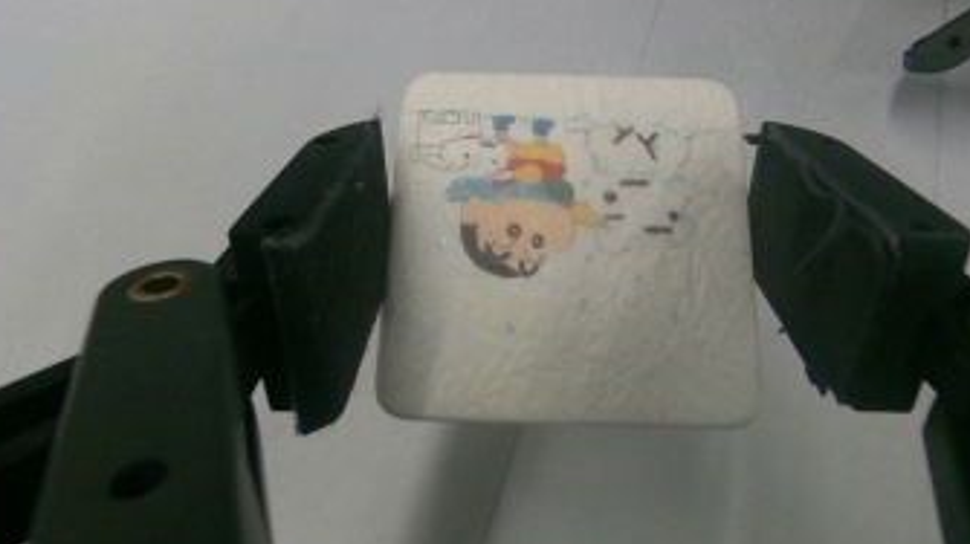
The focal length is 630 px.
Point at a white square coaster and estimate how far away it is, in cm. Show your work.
Location: (571, 311)
Edges: (391, 246), (747, 252)
Span in the image = √((747 - 391)² + (252 - 246)²) = 356 px
Real span ≈ 5.2 cm
Distance from the camera = focal length · real span / span in the image = 630 · 5.2 / 356 = 9.2 cm
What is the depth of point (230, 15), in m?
0.200
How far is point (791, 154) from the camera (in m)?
0.089
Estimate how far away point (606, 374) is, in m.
0.086
